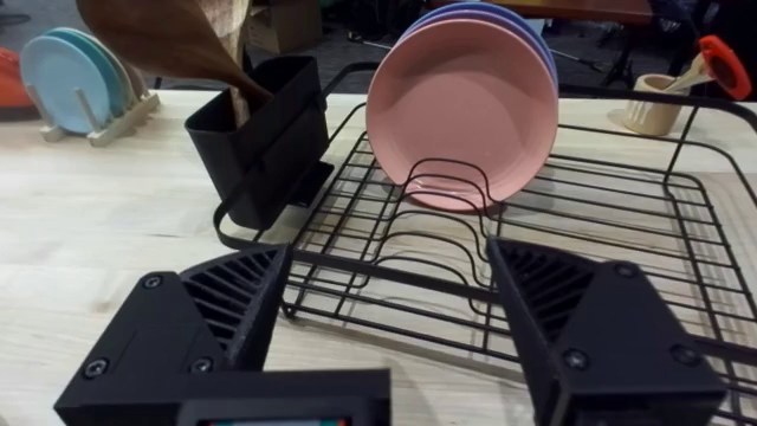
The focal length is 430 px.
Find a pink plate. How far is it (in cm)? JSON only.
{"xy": [459, 118], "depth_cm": 41.1}
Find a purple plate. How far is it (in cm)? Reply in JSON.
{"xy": [503, 20], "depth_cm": 37.4}
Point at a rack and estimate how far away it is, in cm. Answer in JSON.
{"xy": [615, 241], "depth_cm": 40.1}
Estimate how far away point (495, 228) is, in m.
0.414
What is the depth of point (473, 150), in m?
0.418
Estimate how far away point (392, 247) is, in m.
0.398
